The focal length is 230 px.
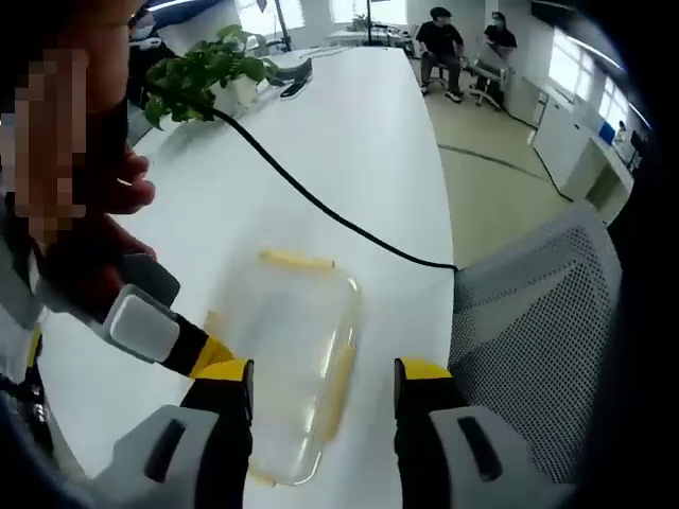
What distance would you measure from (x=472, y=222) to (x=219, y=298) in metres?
1.43

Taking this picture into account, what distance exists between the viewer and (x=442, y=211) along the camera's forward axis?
0.910ft

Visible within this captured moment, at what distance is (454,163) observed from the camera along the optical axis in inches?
58.16

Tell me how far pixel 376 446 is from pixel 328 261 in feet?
0.68

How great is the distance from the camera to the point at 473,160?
1.49 m

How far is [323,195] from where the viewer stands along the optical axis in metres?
0.31

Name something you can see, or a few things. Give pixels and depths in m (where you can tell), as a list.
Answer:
- yellow latch [297, 260]: 0.260 m
- clear plastic container [286, 350]
- black cable [318, 207]
- potted plant [202, 74]
- grey mesh chair [530, 318]
- white table [350, 139]: 0.371 m

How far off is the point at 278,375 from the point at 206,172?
396 millimetres

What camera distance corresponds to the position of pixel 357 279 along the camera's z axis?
0.794 feet

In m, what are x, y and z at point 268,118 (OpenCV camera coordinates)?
(-0.161, -0.338, 0.457)

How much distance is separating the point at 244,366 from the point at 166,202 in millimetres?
429

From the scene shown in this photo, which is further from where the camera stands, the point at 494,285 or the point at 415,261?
the point at 415,261

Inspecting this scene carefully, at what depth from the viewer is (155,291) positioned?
0.13 meters

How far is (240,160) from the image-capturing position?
14.84 inches

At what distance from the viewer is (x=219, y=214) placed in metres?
0.31

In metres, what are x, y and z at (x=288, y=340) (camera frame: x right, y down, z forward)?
(-0.048, 0.086, 0.215)

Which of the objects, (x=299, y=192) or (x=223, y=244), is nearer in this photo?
(x=223, y=244)

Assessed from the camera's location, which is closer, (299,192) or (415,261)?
(415,261)
